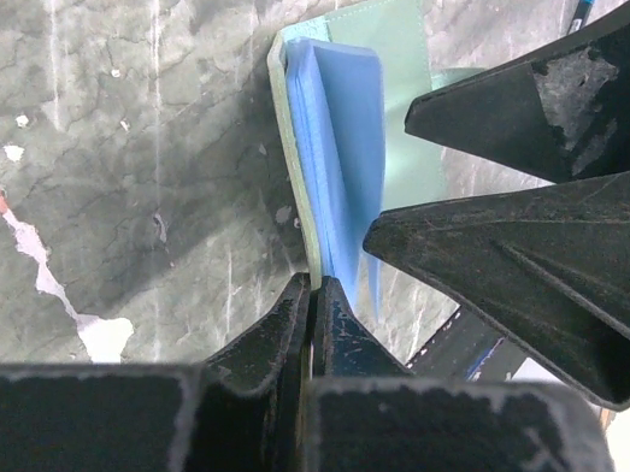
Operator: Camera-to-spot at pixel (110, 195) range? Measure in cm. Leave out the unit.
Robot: 14.8
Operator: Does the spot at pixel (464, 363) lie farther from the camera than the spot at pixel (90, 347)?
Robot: yes
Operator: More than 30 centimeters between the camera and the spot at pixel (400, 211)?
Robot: no
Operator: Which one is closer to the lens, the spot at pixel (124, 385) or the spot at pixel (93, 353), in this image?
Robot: spot at pixel (124, 385)
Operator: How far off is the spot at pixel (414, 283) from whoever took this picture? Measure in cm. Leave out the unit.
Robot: 27.4
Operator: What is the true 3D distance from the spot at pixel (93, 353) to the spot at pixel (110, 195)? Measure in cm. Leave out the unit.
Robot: 5.2
